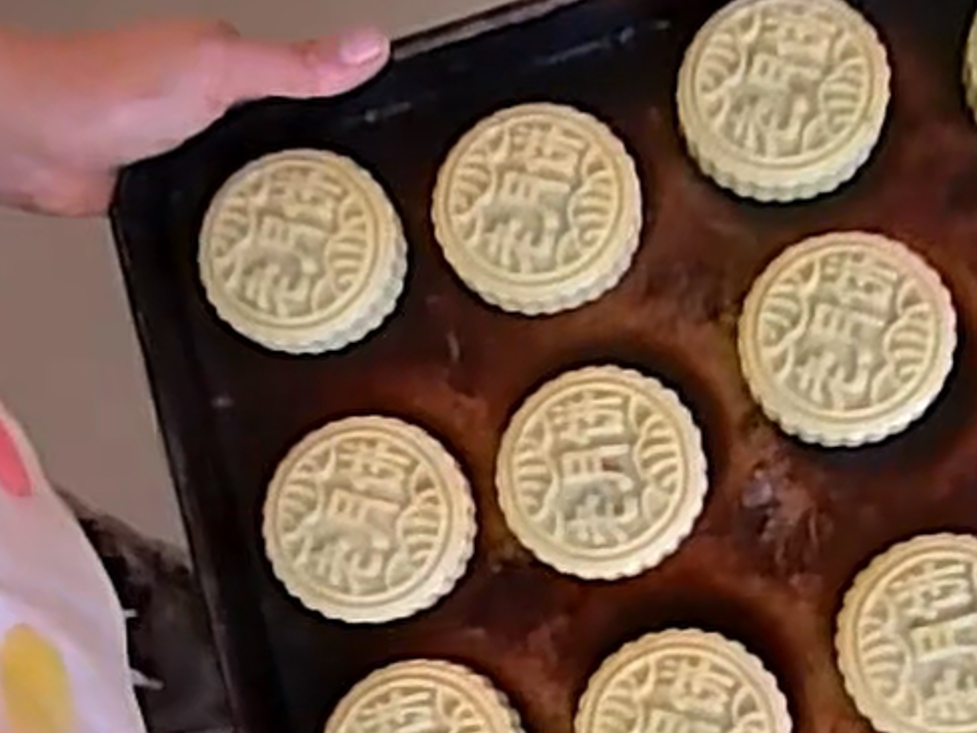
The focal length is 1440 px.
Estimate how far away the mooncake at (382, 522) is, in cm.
50.2
